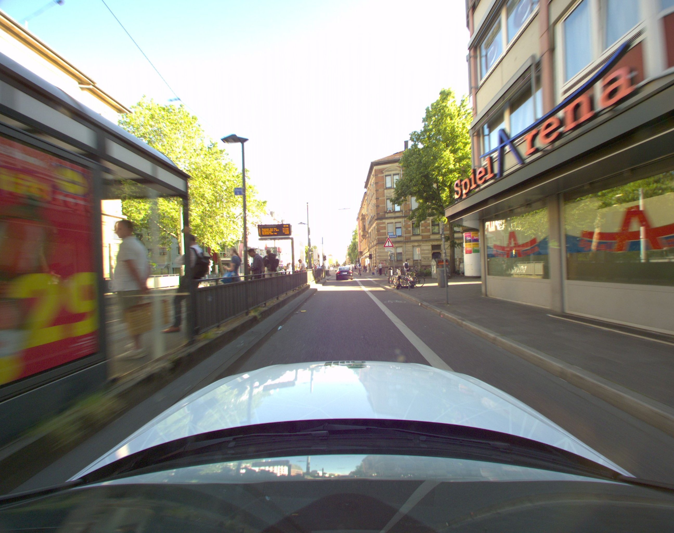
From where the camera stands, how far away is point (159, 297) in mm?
3249

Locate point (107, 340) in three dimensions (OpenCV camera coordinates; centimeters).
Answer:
(-227, 72, 245)

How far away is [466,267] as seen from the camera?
21.0 metres

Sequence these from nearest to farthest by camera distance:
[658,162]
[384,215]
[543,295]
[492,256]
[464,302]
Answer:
1. [658,162]
2. [543,295]
3. [464,302]
4. [492,256]
5. [384,215]

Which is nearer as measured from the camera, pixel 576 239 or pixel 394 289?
pixel 576 239

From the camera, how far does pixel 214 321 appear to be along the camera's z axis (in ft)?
14.9

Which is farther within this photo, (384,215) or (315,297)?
(384,215)

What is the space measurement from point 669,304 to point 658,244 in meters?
1.02

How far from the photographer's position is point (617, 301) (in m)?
5.04

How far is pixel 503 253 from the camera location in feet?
28.1

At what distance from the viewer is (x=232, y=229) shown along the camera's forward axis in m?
37.7

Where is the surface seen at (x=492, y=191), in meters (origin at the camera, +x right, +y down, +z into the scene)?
(4.21, -2.02, 7.03)

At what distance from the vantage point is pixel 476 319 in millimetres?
6228

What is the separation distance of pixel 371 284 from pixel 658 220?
17332 millimetres

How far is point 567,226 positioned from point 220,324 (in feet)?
27.0

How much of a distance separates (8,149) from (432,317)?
7793 mm

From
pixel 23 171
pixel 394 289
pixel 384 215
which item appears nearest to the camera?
pixel 23 171

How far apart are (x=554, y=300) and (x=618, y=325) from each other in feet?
5.36

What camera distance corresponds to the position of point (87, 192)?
7.56ft

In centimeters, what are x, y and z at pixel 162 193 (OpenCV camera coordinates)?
(-281, -111, 396)

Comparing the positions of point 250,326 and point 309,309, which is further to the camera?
point 309,309

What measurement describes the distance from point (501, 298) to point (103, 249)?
10.1 metres

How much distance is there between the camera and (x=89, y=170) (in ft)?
7.71
